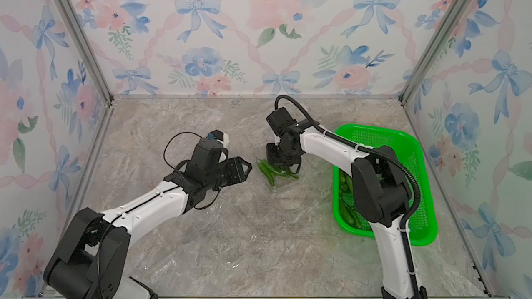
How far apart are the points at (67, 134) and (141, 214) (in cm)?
64.1
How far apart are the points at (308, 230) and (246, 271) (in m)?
0.214
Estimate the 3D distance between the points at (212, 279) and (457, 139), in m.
0.855
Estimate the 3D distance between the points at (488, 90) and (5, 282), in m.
1.329
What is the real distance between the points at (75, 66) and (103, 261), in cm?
82.6
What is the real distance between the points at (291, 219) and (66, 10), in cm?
92.3
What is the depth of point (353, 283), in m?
0.811
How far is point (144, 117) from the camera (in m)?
1.167
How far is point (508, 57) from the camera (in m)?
0.793
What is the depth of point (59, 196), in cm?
94.9
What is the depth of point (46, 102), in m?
0.882
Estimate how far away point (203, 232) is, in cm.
89.2
